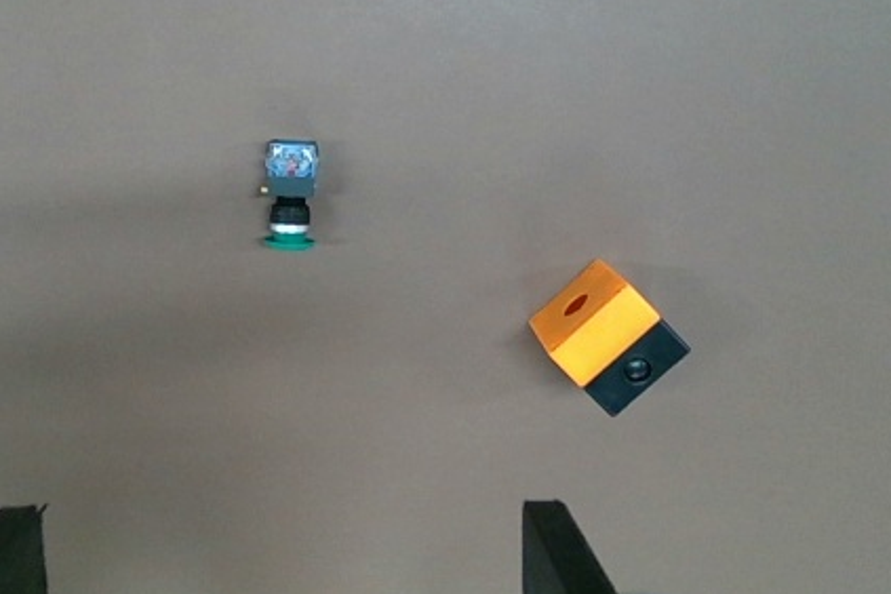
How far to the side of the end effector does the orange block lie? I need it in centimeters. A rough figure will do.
right 18 centimeters

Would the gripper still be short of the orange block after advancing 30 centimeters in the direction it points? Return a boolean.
true

